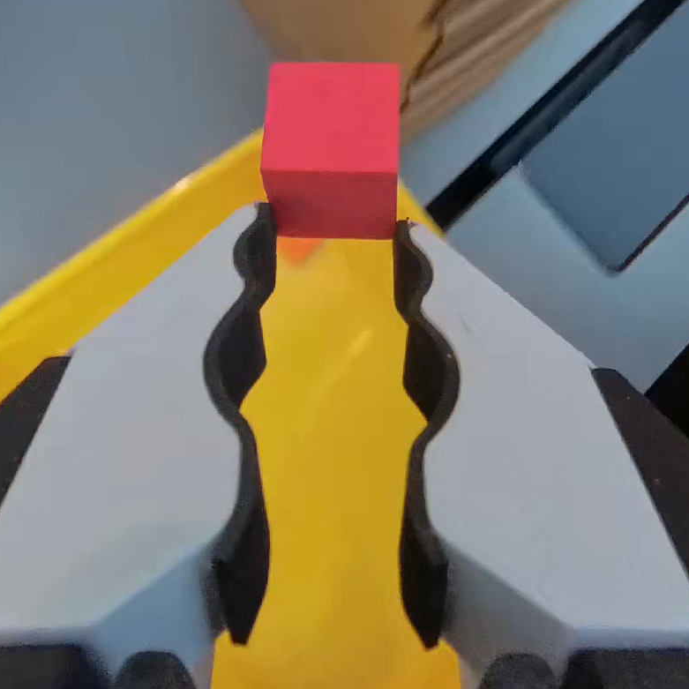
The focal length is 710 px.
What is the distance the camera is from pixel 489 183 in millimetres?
449

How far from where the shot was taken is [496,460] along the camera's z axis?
0.082m

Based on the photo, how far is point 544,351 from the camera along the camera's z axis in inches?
3.86

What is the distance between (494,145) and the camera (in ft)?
1.469

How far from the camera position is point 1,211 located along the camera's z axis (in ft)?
1.262

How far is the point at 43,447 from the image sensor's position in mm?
83

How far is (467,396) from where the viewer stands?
0.297 ft

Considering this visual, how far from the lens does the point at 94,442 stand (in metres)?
0.084
